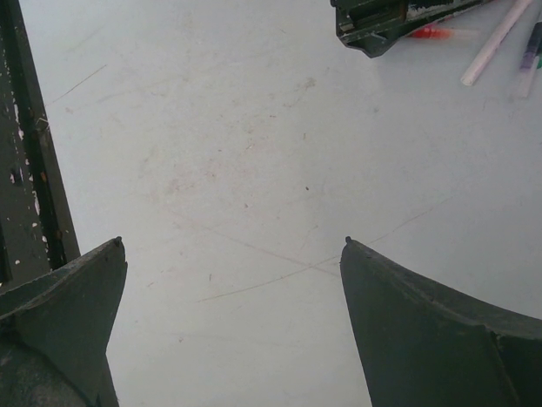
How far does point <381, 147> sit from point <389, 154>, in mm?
10mm
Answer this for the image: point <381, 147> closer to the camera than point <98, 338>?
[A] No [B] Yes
A
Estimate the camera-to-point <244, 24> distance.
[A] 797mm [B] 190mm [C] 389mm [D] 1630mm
C
